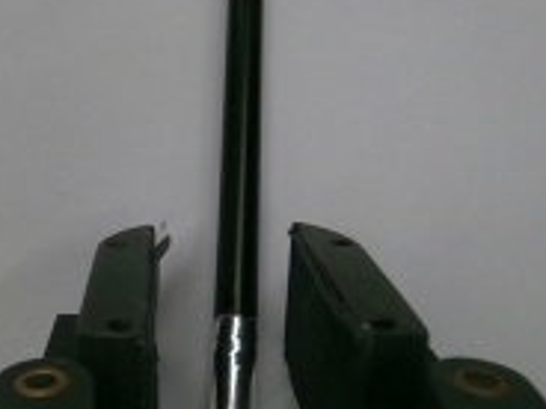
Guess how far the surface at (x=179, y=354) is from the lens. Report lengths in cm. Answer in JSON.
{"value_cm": 10}

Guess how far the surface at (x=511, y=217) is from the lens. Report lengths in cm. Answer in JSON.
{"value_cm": 13}

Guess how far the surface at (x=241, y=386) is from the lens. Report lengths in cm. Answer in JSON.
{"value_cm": 10}

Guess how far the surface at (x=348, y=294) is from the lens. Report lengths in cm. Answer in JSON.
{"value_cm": 8}

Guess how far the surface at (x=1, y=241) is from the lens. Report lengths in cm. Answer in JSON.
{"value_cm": 11}

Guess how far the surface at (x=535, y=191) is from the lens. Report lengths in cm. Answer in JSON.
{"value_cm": 13}

